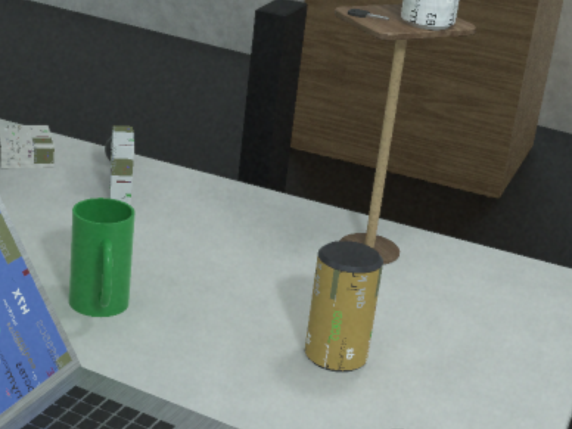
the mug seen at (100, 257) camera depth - 1.23 metres
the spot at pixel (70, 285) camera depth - 1.27 metres
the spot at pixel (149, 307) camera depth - 1.30 metres
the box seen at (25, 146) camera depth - 1.59 metres
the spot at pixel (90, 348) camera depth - 1.20 metres
